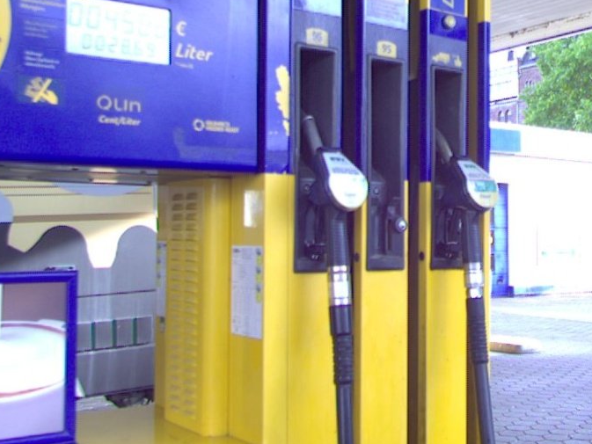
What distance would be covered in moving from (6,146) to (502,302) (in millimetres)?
20481

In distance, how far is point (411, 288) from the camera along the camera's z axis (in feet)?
34.1

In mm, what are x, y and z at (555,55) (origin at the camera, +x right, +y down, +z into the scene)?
(12068, -7455, 39174)

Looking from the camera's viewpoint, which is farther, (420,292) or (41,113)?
(420,292)

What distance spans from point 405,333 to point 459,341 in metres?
0.88

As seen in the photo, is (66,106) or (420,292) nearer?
(66,106)

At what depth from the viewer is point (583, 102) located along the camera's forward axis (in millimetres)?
35804

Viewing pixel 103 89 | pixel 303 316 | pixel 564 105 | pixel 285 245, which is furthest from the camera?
pixel 564 105

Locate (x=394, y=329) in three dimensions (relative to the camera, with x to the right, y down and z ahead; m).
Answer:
(1.20, 1.23, 10.39)

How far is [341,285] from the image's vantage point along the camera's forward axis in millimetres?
20058

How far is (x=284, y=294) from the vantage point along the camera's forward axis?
2185 centimetres

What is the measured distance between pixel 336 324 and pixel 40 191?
34.0ft

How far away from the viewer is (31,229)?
5169 millimetres

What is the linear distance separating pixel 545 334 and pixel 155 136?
41.0ft

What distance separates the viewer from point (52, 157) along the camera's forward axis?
56.7 inches

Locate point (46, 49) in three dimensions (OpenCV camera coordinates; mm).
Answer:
(-333, -225, 1247)

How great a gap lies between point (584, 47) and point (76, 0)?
3826 cm

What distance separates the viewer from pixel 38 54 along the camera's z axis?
1.47 meters

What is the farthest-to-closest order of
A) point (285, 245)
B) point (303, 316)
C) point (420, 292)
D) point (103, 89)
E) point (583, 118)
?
point (583, 118) → point (285, 245) → point (303, 316) → point (420, 292) → point (103, 89)

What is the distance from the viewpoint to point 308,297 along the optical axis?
68.9 feet

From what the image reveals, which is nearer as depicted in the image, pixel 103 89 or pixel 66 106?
pixel 66 106

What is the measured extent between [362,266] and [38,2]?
62.4 ft

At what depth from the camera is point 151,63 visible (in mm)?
1344
